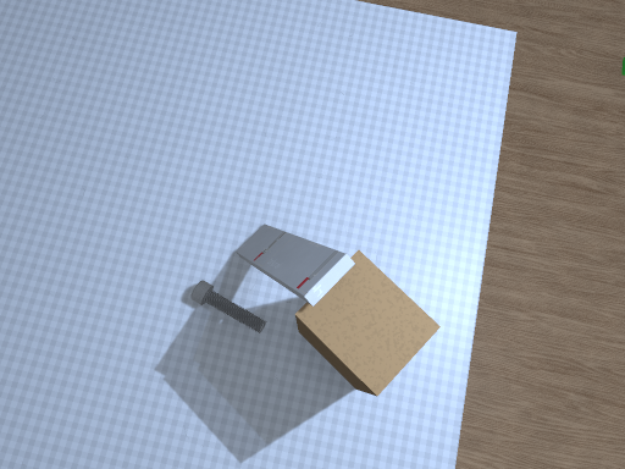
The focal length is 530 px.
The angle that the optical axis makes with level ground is 75 degrees.
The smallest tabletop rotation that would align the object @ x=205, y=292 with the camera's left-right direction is 29 degrees.
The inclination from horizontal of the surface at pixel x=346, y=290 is 0 degrees.
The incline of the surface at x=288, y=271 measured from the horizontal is 60 degrees.
